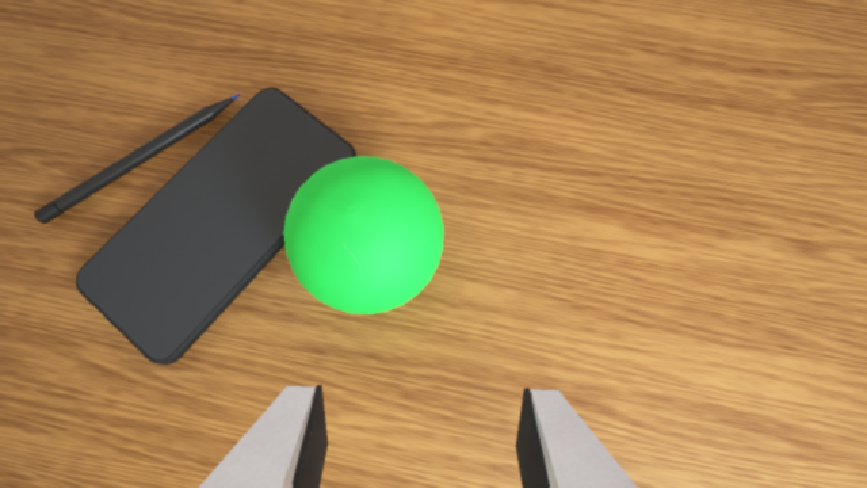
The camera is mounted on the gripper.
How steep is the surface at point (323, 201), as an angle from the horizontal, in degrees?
22

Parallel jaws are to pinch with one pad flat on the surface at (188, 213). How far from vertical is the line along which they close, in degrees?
0

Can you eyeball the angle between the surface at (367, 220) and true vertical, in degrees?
79

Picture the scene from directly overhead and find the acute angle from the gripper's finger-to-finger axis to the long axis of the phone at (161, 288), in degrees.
51

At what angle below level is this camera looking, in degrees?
74

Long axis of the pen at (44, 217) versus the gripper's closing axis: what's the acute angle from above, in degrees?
36

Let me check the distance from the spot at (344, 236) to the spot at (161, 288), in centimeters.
12

